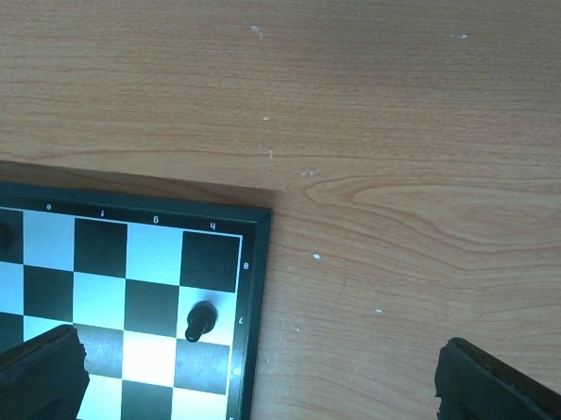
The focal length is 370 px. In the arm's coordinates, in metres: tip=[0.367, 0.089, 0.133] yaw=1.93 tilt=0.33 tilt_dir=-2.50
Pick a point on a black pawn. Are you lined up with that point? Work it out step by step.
Black pawn: at (203, 316)
Spot straight below the gripper: (285, 253)
Offset right in the picture ≈ -0.043 m
Offset up in the picture ≈ -0.032 m
Picture right, in the arm's axes = (cos(yaw), sin(yaw)) = (cos(1.93), sin(1.93)) = (-0.352, 0.936)
Picture up, in the arm's axes = (-sin(yaw), cos(yaw)) = (-0.936, -0.352)
Move = offset right × picture right + offset up × picture up = -0.043 × (-0.352, 0.936) + (-0.032) × (-0.936, -0.352) = (0.045, -0.029) m
New position = tip + move = (0.367, 0.089) + (0.045, -0.029) = (0.412, 0.060) m
Distance to move = √(0.045² + (-0.029)²) = 0.054 m
Lined up (within 0.02 m)? 0.054 ≥ 0.02, so no
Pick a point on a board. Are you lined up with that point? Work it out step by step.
Board: at (114, 265)
Spot straight below the gripper: (285, 253)
Offset right in the picture ≈ -0.095 m
Offset up in the picture ≈ -0.006 m
Picture right, in the arm's axes = (cos(yaw), sin(yaw)) = (cos(1.93), sin(1.93)) = (-0.352, 0.936)
Picture up, in the arm's axes = (-sin(yaw), cos(yaw)) = (-0.936, -0.352)
Move = offset right × picture right + offset up × picture up = -0.095 × (-0.352, 0.936) + (-0.006) × (-0.936, -0.352) = (0.039, -0.087) m
New position = tip + move = (0.367, 0.089) + (0.039, -0.087) = (0.406, 0.002) m
Distance to move = √(0.039² + (-0.087)²) = 0.095 m
Lined up (within 0.02 m)? 0.095 ≥ 0.02, so no
